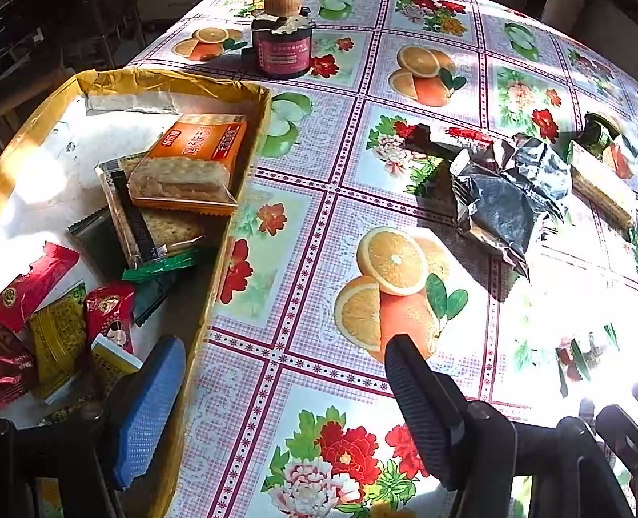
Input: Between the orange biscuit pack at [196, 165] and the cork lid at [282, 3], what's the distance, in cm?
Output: Close to 17.9 cm.
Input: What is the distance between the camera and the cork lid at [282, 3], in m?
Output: Its depth is about 0.241 m.
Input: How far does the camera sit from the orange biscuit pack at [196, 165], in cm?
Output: The camera is 18.7 cm from the orange biscuit pack at [196, 165].
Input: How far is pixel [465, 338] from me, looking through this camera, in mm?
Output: Around 198 mm.
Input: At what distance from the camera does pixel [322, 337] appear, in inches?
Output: Estimated at 7.6 in.
